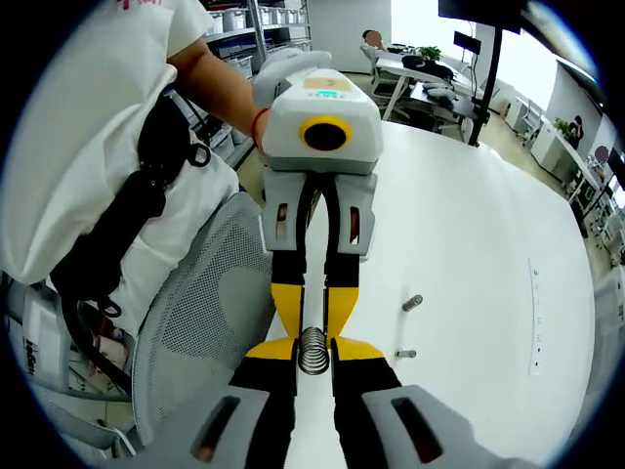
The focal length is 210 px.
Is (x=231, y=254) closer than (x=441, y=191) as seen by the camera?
Yes

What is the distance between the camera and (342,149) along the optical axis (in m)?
0.112

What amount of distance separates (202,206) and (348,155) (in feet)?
0.637

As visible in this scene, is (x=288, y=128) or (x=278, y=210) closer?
(x=288, y=128)

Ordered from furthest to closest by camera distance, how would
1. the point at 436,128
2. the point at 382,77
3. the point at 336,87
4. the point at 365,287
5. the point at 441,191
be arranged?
the point at 436,128 → the point at 382,77 → the point at 441,191 → the point at 365,287 → the point at 336,87

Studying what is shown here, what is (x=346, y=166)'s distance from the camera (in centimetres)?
13.2

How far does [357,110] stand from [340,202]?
0.069 metres

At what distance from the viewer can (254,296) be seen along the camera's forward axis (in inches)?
13.51

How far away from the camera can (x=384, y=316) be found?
30.5 centimetres

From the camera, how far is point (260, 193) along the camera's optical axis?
1.527m

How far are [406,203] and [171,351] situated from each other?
1.683 ft

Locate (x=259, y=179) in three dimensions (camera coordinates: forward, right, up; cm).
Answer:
(162.0, -47.5, 52.5)

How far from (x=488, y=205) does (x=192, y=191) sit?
0.633m

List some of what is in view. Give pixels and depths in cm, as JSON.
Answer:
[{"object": "metal pin", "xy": [412, 304], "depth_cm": 27.1}]

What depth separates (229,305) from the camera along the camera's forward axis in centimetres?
30.4

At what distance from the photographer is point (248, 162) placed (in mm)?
1763

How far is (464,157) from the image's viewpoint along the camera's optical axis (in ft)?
1.631

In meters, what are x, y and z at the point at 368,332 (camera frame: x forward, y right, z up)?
(0.294, 0.082, -0.142)
